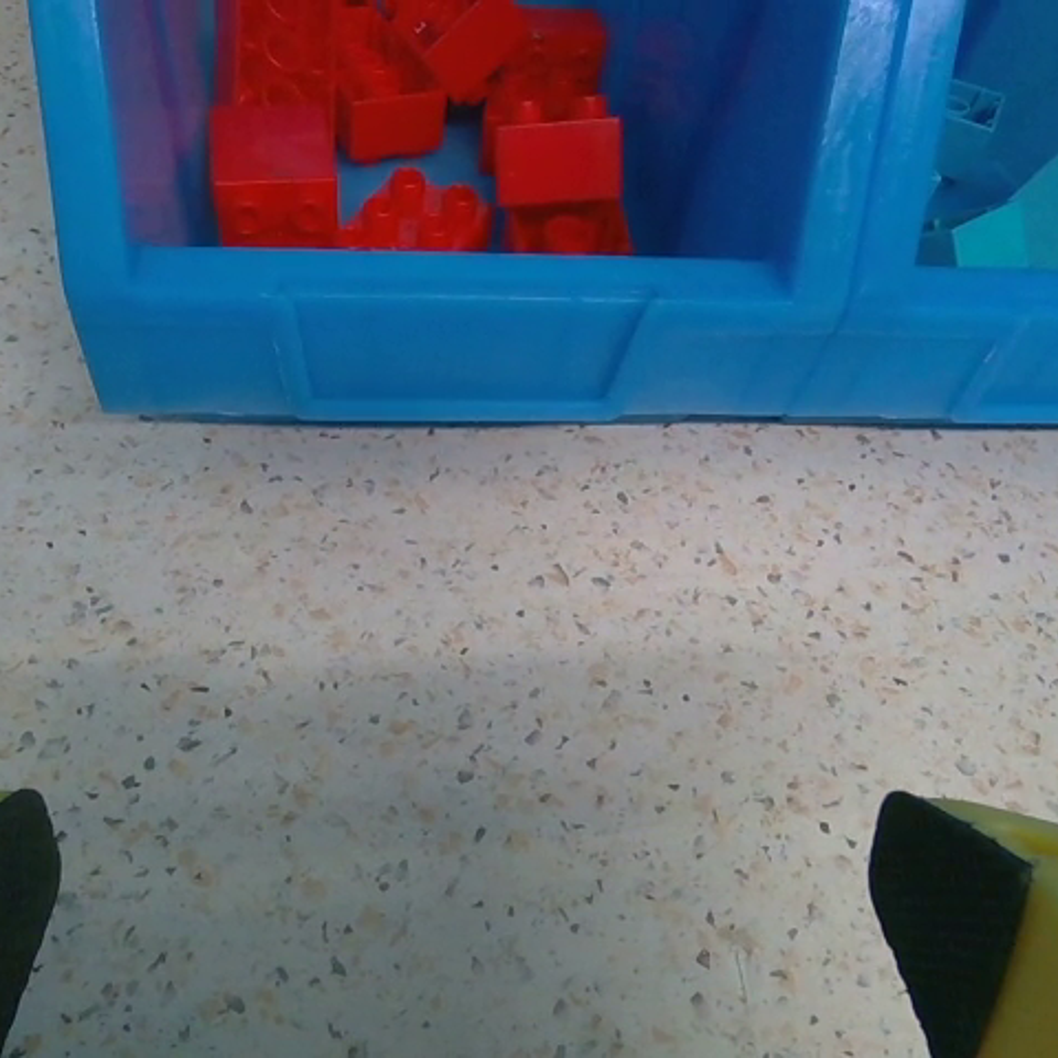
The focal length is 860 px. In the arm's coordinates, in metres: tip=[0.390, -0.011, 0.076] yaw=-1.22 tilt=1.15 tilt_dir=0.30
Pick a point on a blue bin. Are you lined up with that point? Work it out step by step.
Blue bin: pixel (748, 100)
Going straight down, the gripper lands at: (424, 972)
Gap right in the picture: about 0.063 m
Gap up in the picture: about 0.164 m
Picture right, in the arm's axes = (cos(yaw), sin(yaw)) = (cos(-1.22), sin(-1.22)) = (0.344, -0.939)
Picture up, in the arm's axes = (-sin(yaw), cos(yaw)) = (0.939, 0.344)
Move = gap right * picture right + gap up * picture up = 0.063 * (0.344, -0.939) + 0.164 * (0.939, 0.344) = (0.176, -0.003) m
New position = tip + move = (0.390, -0.011) + (0.176, -0.003) = (0.566, -0.014) m
Length of the move = sqrt(0.176^2 + (-0.003)^2) = 0.176 m
Lined up (within 0.02 m)? 0.176 >= 0.02, so no
